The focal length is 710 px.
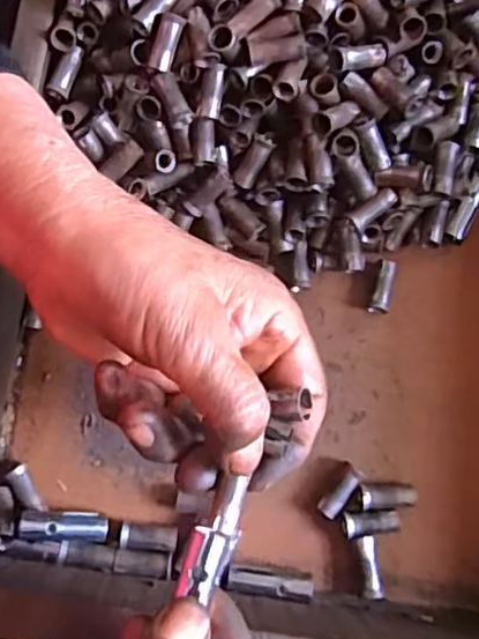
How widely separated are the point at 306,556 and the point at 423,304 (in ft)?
0.42

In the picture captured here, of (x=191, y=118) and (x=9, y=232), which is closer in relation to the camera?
(x=9, y=232)

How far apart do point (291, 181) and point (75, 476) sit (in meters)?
0.17

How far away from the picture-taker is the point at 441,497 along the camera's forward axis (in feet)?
1.12

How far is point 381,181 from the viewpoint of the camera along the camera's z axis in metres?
0.32

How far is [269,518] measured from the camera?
333 mm

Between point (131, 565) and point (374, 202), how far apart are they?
0.19 meters

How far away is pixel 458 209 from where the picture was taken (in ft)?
1.12

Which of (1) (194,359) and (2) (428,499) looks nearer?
(1) (194,359)

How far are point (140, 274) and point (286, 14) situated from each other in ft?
0.47

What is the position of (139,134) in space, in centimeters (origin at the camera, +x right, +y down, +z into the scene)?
(-4.7, -8.6, 32.0)

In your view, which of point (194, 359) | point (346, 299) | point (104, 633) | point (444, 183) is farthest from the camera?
point (346, 299)

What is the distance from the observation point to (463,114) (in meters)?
0.33

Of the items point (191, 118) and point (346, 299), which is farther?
point (346, 299)

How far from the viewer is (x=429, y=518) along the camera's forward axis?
34.0cm

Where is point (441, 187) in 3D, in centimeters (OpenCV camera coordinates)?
(9.1, -6.0, 31.6)

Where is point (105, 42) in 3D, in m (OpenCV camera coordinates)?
(-0.062, -0.128, 0.313)

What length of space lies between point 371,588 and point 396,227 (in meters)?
0.16

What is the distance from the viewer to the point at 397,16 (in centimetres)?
30.5

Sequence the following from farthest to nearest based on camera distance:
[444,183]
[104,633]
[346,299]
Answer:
[346,299] > [444,183] > [104,633]

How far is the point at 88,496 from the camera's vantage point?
0.34m

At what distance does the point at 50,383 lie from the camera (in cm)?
34.2
